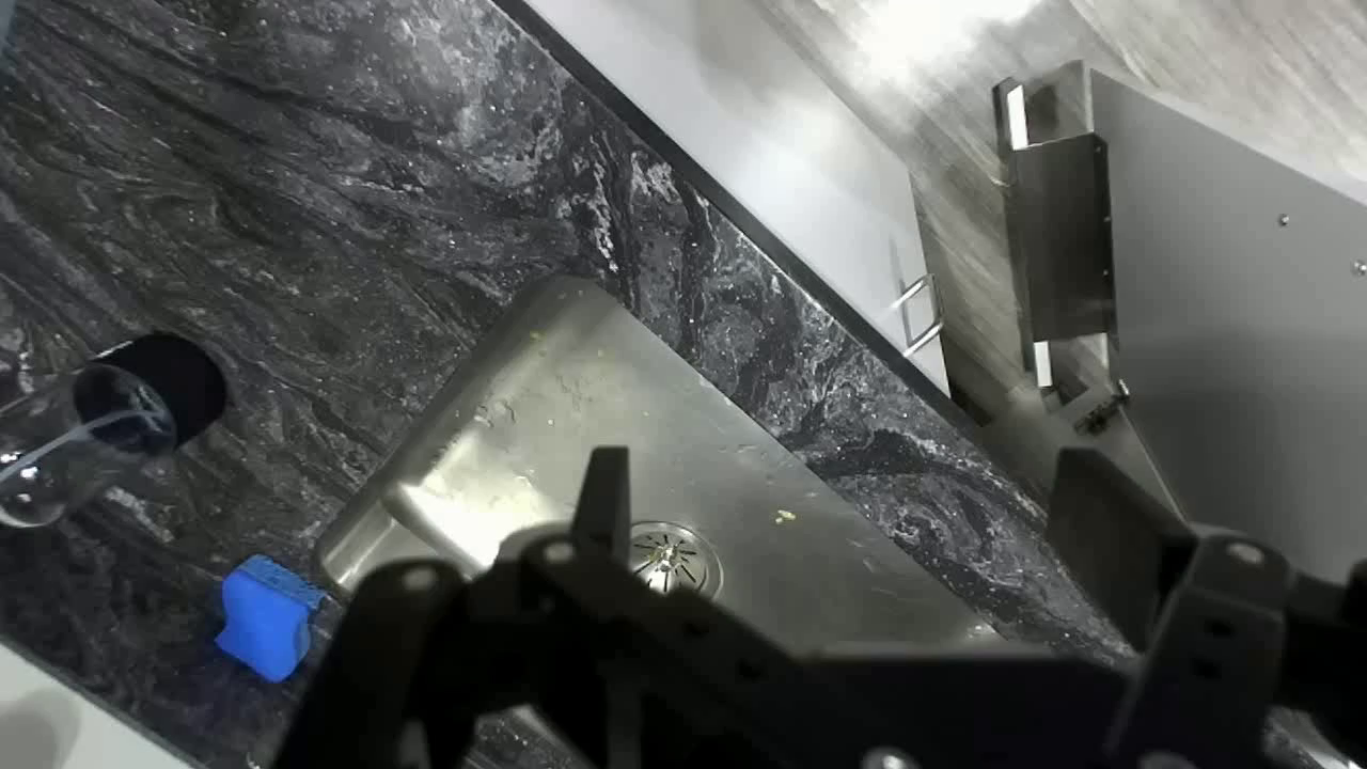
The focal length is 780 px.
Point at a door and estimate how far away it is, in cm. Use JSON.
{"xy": [1250, 322], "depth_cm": 65.3}
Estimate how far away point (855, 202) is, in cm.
75.7
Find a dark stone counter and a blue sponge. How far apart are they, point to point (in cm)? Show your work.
Dark stone counter: pixel (427, 160), depth ≈ 46.4 cm
Blue sponge: pixel (268, 620), depth ≈ 65.5 cm
Difference in the image plane ≈ 38.3 cm
Depth difference = 65.5 - 46.4 = 19.1 cm
Straight-line distance = √(difference in the image plane² + depth difference²) = √(38.3² + 19.1²) = 42.8 cm
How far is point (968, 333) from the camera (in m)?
1.337
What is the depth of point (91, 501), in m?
0.656
